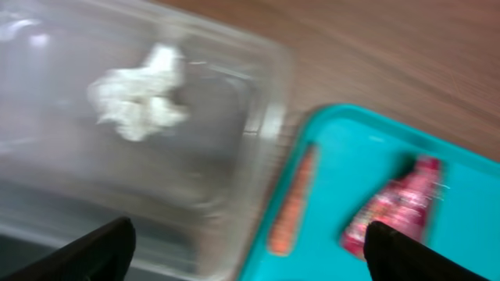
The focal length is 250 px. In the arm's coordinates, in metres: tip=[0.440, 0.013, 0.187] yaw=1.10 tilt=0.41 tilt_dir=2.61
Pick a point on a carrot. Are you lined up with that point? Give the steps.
Carrot: at (285, 227)
Going straight down, the gripper lands at: (245, 163)
Gap right in the picture ≈ 0.043 m
Gap up in the picture ≈ -0.066 m
Picture right, in the arm's axes = (cos(yaw), sin(yaw)) = (cos(1.10), sin(1.10)) = (0.454, 0.891)
Picture up, in the arm's axes = (-sin(yaw), cos(yaw)) = (-0.891, 0.454)
Move = gap right × picture right + gap up × picture up = 0.043 × (0.454, 0.891) + (-0.066) × (-0.891, 0.454) = (0.078, 0.008) m
Target = tip + move = (0.440, 0.013) + (0.078, 0.008) = (0.518, 0.021) m
Distance to move = √(0.078² + 0.008²) = 0.078 m
Lined up (within 0.02 m)? 0.078 ≥ 0.02, so no
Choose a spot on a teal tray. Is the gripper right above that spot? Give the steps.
Teal tray: at (369, 145)
Going straight down, the gripper lands at: (245, 163)
Gap right in the picture ≈ 0.138 m
Gap up in the picture ≈ 0.021 m
Picture right, in the arm's axes = (cos(yaw), sin(yaw)) = (cos(1.10), sin(1.10)) = (0.454, 0.891)
Picture up, in the arm's axes = (-sin(yaw), cos(yaw)) = (-0.891, 0.454)
Move = gap right × picture right + gap up × picture up = 0.138 × (0.454, 0.891) + 0.021 × (-0.891, 0.454) = (0.044, 0.132) m
Target = tip + move = (0.440, 0.013) + (0.044, 0.132) = (0.484, 0.145) m
Distance to move = √(0.044² + 0.132²) = 0.139 m
Lined up (within 0.02 m)? 0.139 ≥ 0.02, so no
